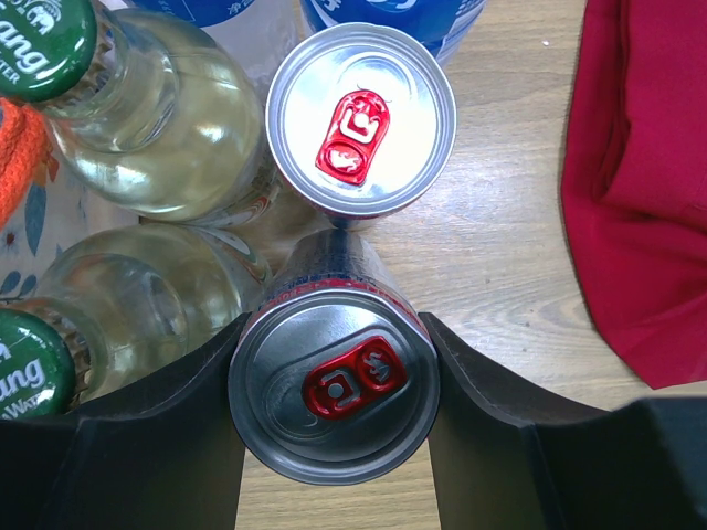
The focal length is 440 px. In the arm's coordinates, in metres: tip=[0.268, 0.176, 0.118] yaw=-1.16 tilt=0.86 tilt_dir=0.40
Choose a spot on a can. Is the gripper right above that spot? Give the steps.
Can: pixel (335, 372)
Spot straight below the gripper: (338, 324)
Offset right in the picture ~ 0.001 m
Offset up in the picture ~ -0.005 m
Picture right, in the arm's axes = (cos(yaw), sin(yaw)) = (cos(-1.16), sin(-1.16)) = (0.399, -0.917)
Picture up, in the arm's axes = (-sin(yaw), cos(yaw)) = (0.917, 0.399)
Move = offset right * picture right + offset up * picture up = 0.001 * (0.399, -0.917) + (-0.005) * (0.917, 0.399) = (-0.004, -0.003) m
Target = tip + move = (0.268, 0.176) + (-0.004, -0.003) = (0.264, 0.173) m
Length of the move = sqrt((-0.004)**2 + (-0.003)**2) = 0.005 m
Lined up (within 0.02 m)? 0.005 < 0.02, so yes
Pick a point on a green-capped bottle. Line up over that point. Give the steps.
Green-capped bottle: pixel (134, 297)
Spot straight below the gripper: (338, 324)
Offset right in the picture ~ -0.054 m
Offset up in the picture ~ 0.012 m
Picture right, in the arm's axes = (cos(yaw), sin(yaw)) = (cos(-1.16), sin(-1.16)) = (0.399, -0.917)
Picture up, in the arm's axes = (-sin(yaw), cos(yaw)) = (0.917, 0.399)
Move = offset right * picture right + offset up * picture up = -0.054 * (0.399, -0.917) + 0.012 * (0.917, 0.399) = (-0.011, 0.054) m
Target = tip + move = (0.268, 0.176) + (-0.011, 0.054) = (0.257, 0.230) m
Length of the move = sqrt((-0.011)**2 + 0.054**2) = 0.055 m
Lined up before moving (within 0.02 m)? 0.055 >= 0.02, so no
